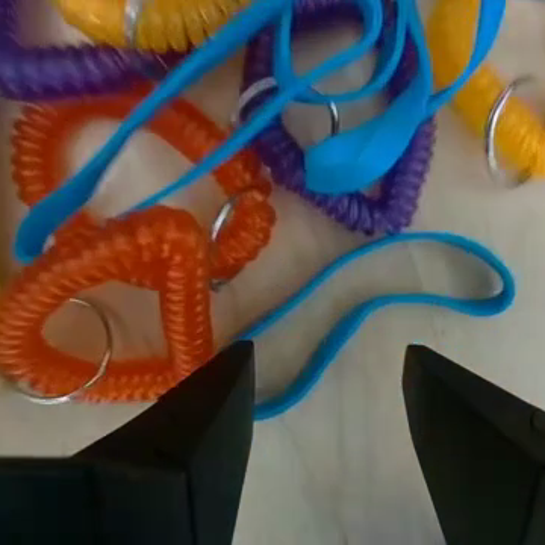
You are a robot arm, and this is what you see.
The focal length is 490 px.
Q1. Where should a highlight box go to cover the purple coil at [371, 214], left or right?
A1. right

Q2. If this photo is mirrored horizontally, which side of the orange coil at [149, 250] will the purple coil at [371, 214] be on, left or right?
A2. left

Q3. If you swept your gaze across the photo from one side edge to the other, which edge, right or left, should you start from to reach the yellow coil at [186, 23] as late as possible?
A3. right

